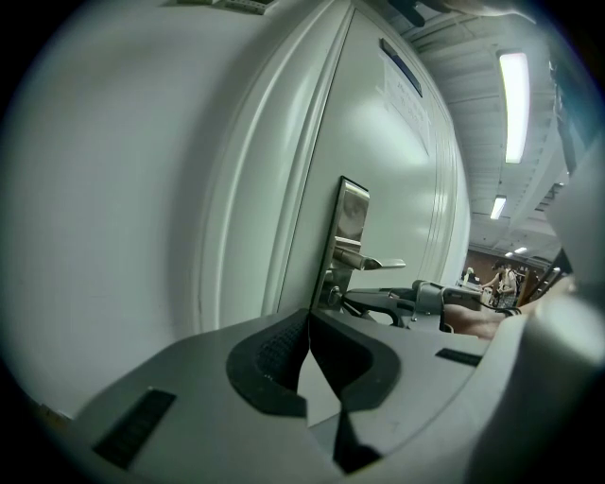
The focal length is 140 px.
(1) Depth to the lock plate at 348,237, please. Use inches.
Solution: Somewhere near 9.4 in.
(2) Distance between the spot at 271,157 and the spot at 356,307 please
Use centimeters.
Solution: They're about 24.0 cm apart.
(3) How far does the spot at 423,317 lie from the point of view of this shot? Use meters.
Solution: Maybe 0.133 m.
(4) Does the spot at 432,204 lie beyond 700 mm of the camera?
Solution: no
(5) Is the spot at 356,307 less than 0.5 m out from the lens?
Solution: yes
